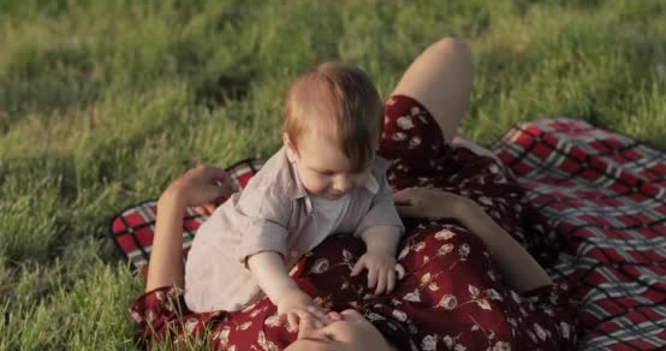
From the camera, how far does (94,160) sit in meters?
3.96

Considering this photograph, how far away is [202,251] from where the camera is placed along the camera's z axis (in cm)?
276

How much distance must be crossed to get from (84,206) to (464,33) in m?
2.43

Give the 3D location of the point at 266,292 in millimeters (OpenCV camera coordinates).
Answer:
(-158, 278, 2402)

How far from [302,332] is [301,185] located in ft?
1.60

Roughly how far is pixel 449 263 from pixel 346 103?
0.47 metres

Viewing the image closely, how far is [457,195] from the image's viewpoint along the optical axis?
291 centimetres

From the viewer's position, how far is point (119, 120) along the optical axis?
4.31 m

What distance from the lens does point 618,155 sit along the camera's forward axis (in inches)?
152

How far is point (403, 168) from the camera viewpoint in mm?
3208

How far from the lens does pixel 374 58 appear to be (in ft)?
15.7

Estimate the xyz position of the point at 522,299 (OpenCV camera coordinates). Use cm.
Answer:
(48, 31, 255)

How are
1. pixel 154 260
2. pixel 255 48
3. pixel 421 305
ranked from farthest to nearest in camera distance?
pixel 255 48 → pixel 154 260 → pixel 421 305

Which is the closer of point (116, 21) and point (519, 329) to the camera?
point (519, 329)

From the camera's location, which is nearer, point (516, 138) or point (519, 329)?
point (519, 329)

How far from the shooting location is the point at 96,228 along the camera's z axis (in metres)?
3.58

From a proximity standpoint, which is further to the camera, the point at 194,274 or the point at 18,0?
the point at 18,0

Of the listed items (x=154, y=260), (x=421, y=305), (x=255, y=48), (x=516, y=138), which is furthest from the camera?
(x=255, y=48)

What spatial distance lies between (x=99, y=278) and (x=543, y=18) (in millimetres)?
2858

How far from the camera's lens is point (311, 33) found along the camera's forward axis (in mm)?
5205

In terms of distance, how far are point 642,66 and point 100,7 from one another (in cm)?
294

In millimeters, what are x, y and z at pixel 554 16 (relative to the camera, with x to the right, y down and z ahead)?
(1125, -808, 5135)

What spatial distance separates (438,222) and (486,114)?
64.6 inches
